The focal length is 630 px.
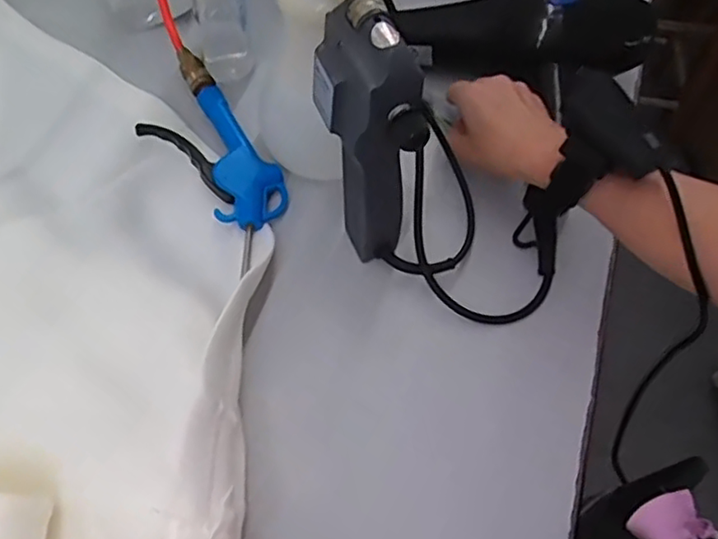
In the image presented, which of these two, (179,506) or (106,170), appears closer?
(179,506)

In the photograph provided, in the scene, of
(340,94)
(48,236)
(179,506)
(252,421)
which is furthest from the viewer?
(48,236)

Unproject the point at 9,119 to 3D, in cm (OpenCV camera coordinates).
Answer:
(-31.2, -13.4, 54.2)

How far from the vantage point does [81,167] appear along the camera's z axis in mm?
528

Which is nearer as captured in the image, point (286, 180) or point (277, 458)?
point (277, 458)

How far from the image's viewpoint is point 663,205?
412mm

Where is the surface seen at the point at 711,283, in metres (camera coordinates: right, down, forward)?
(0.221, 0.008, 0.407)

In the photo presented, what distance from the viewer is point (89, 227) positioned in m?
0.495

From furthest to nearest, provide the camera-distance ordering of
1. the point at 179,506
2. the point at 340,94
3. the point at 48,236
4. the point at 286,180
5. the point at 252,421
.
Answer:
the point at 286,180, the point at 48,236, the point at 252,421, the point at 340,94, the point at 179,506

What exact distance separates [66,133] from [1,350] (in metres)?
0.208

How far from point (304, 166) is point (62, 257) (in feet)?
0.683

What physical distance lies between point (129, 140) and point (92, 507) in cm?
31.0

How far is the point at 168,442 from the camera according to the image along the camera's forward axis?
39.0 centimetres

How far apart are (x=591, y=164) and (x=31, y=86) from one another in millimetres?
485

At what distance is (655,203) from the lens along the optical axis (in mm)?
416

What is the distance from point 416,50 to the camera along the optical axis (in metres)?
0.589

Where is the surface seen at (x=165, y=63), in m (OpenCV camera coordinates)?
(-0.180, -0.193, 0.575)

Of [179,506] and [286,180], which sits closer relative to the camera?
[179,506]

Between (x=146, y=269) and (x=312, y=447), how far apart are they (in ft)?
0.608

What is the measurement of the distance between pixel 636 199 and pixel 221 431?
305 millimetres

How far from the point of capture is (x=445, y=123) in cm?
59.2

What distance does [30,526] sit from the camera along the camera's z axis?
35.7 cm

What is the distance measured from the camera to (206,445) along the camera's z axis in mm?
351
